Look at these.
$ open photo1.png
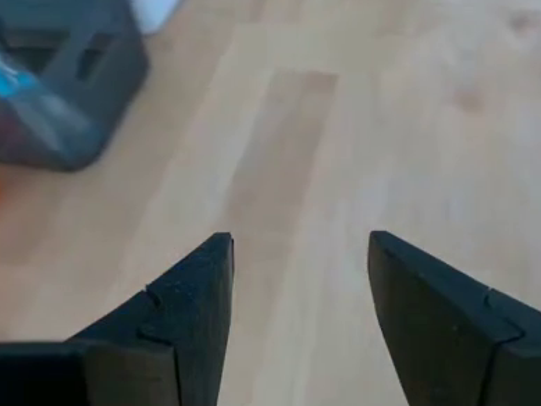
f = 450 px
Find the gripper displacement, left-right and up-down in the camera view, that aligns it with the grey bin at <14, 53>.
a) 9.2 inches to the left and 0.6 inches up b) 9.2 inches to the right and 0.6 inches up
a
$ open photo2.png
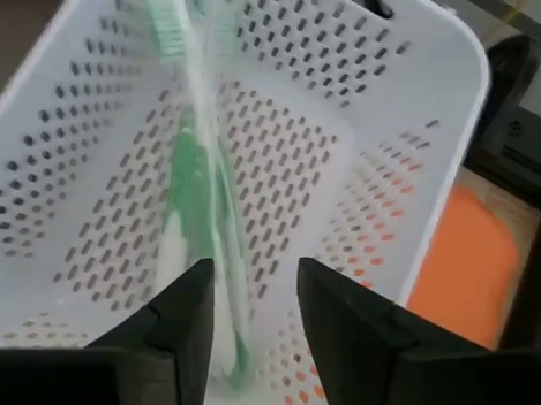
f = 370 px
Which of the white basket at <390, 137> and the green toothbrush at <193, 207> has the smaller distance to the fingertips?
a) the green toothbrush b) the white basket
a
